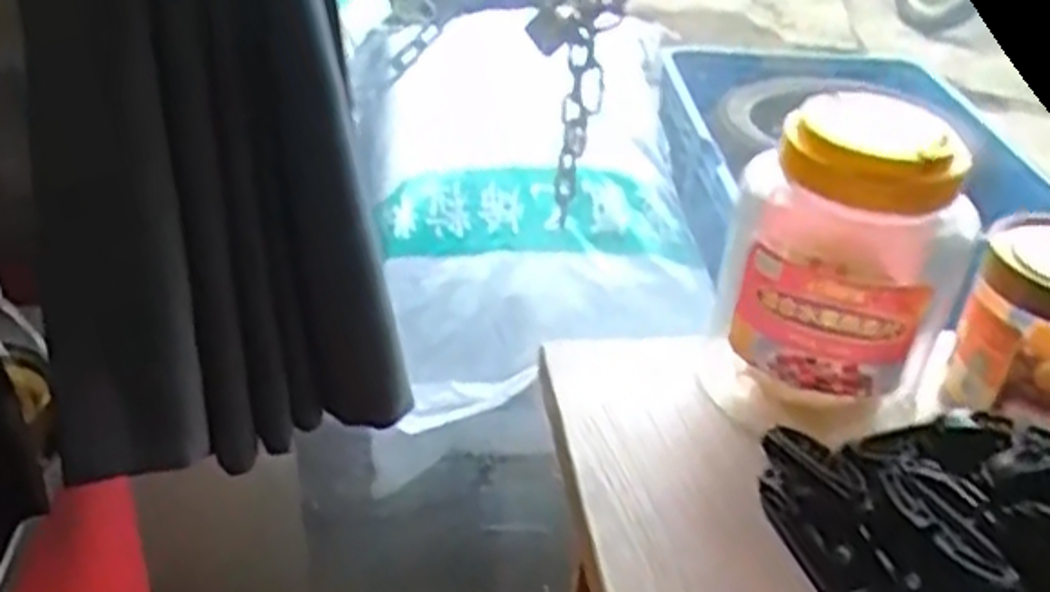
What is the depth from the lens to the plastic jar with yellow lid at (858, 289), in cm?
53.4
